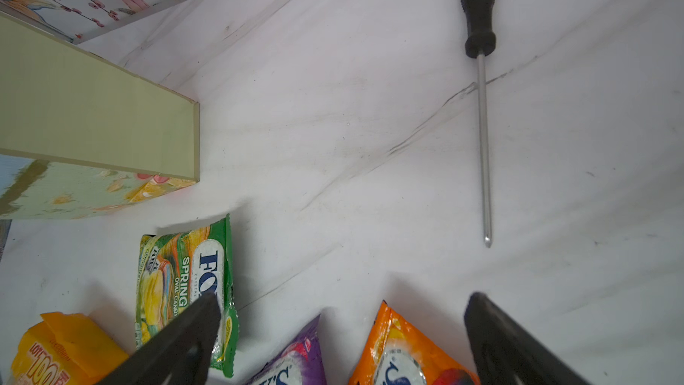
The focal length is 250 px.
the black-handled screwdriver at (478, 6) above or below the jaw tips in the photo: above
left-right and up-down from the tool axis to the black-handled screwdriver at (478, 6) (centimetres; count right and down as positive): (12, -10)
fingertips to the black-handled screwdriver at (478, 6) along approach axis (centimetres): 19
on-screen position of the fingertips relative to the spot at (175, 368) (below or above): above
